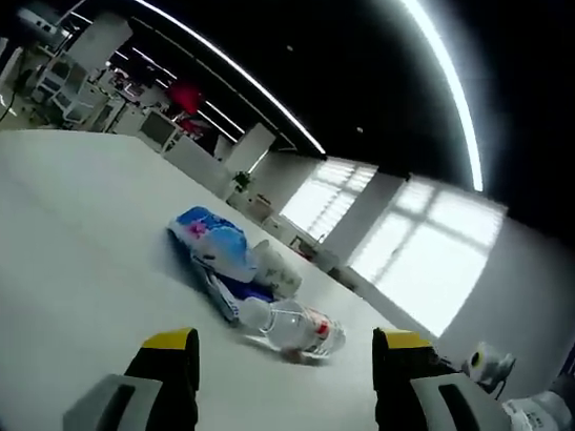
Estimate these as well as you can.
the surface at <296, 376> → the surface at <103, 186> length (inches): 15
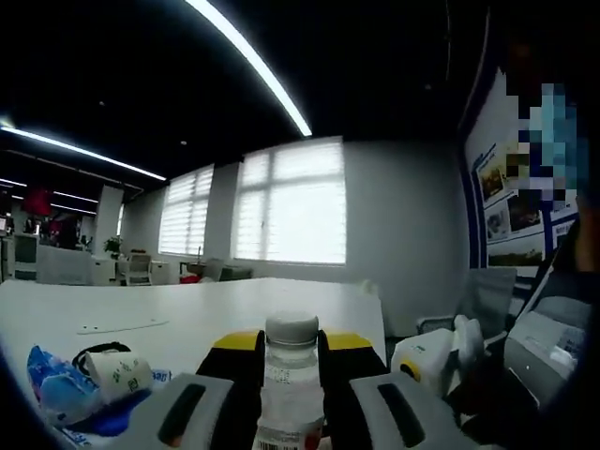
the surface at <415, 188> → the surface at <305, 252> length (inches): 65
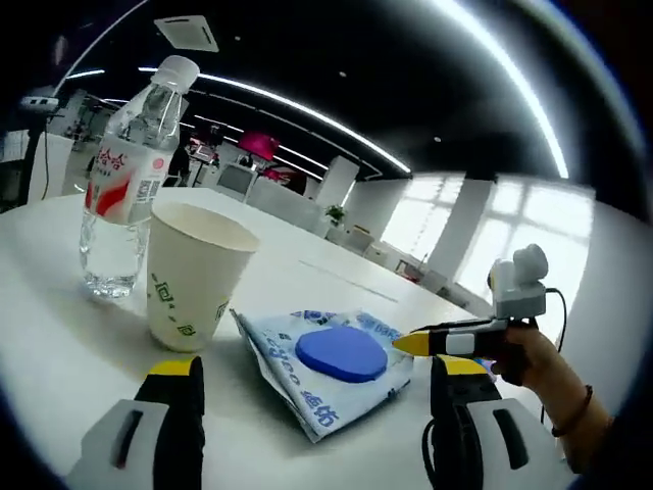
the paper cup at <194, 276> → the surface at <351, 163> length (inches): 246
